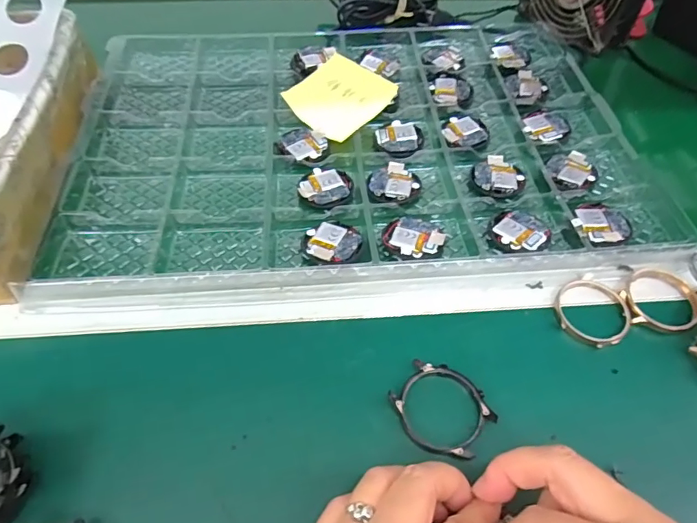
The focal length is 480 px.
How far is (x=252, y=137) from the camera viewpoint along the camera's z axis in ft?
1.366

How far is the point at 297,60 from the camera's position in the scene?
0.470 metres

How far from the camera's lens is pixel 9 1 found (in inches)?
16.43

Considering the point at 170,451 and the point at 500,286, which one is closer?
the point at 170,451

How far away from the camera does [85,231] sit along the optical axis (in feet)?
1.119

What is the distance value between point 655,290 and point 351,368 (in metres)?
0.214

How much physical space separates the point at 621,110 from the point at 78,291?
0.642 m

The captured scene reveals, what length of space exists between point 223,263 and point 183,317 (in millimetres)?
45

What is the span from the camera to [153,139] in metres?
0.413

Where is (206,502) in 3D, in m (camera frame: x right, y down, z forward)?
(-0.071, 0.120, 0.241)

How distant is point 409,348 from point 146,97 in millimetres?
341

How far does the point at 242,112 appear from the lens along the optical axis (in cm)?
43.7

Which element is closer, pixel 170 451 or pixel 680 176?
pixel 170 451

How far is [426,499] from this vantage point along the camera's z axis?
204 mm

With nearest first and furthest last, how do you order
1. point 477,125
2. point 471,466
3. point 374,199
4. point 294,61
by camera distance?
point 471,466 < point 374,199 < point 477,125 < point 294,61

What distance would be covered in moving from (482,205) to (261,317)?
18.6cm

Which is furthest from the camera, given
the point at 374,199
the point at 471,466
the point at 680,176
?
the point at 680,176

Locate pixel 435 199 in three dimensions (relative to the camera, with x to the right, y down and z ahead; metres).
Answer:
(0.068, -0.048, 0.373)

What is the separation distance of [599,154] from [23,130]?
0.434 m

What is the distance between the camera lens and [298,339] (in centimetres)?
29.5

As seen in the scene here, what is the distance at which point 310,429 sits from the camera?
0.262m

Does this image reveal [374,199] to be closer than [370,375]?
No

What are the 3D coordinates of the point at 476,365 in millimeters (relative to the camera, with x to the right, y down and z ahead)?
(76, 62, 285)
